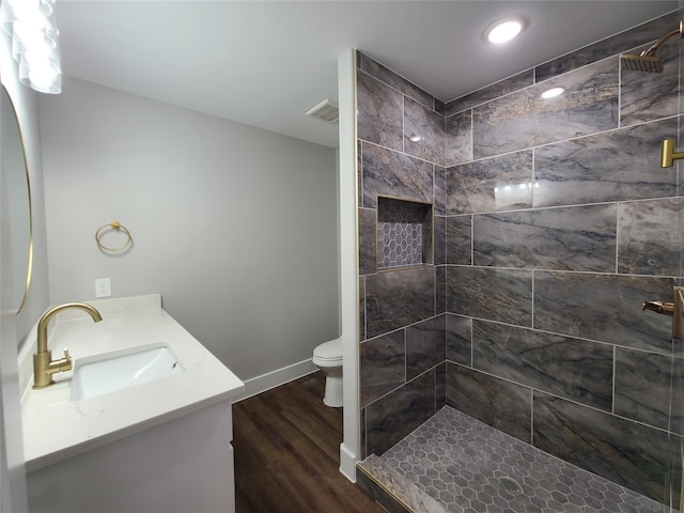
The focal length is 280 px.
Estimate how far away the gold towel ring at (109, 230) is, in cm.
177.3
